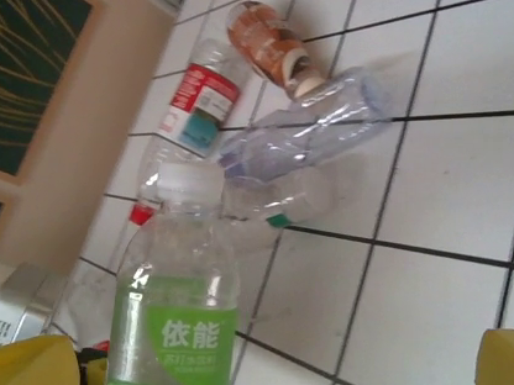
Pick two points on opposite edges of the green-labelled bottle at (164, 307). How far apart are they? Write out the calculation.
True size: about 5.8 cm
Edges: (116, 300), (238, 318)
Size in the image = sqrt((238 - 116)^2 + (318 - 300)^2) = 123 px
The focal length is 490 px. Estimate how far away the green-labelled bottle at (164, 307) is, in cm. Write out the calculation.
Depth = focal length * true size / size in the image = 490 * 5.8 / 123 = 23.1 cm
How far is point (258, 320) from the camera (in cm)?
41.2
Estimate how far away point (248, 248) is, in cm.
45.6
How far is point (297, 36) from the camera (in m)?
0.484
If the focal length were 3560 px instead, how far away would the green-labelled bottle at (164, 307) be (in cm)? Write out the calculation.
Depth = focal length * true size / size in the image = 3560 * 5.8 / 123 = 167.9 cm
